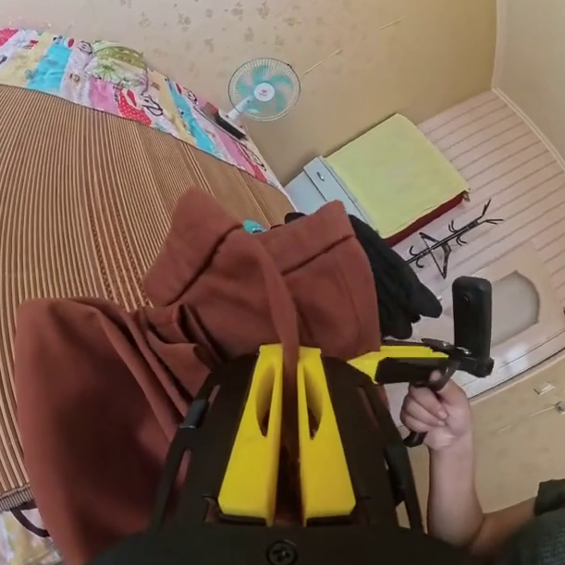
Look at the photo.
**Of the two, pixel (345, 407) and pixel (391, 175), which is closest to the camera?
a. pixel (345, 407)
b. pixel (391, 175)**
a

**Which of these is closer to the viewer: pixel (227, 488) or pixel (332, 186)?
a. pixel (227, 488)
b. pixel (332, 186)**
a

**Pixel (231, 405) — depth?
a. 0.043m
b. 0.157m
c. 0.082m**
c

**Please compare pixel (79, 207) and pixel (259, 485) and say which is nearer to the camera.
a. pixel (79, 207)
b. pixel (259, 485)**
b

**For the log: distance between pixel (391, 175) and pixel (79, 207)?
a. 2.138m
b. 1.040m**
a

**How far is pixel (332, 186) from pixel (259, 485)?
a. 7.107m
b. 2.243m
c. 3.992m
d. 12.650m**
b

